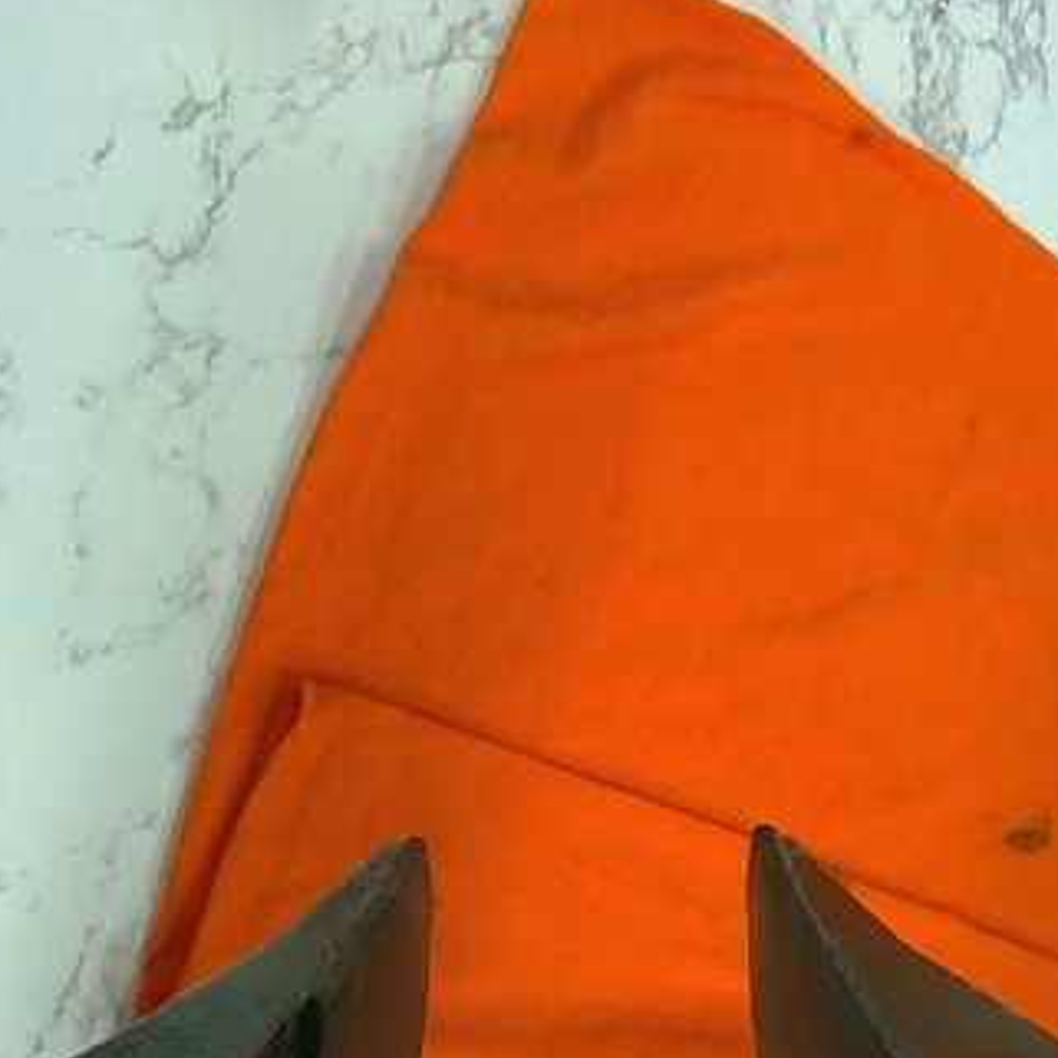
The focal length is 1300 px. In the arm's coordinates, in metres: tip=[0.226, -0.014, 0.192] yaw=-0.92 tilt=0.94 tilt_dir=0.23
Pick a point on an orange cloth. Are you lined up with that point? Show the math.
Orange cloth: pixel (746, 489)
Spot straight below the gripper: (223, 753)
Offset right in the image ≈ 0.153 m
Offset up in the image ≈ 0.071 m
Image right, in the arm's axes = (cos(yaw), sin(yaw)) = (cos(-0.92), sin(-0.92)) = (0.606, -0.796)
Image up, in the arm's axes = (-sin(yaw), cos(yaw)) = (0.796, 0.606)
Move = offset right × image right + offset up × image up = 0.153 × (0.606, -0.796) + 0.071 × (0.796, 0.606) = (0.149, -0.079) m
Target = tip + move = (0.226, -0.014) + (0.149, -0.079) = (0.375, -0.093) m
Length of the move = √(0.149² + (-0.079)²) = 0.169 m
Lined up (within 0.02 m)? 0.169 ≥ 0.02, so no
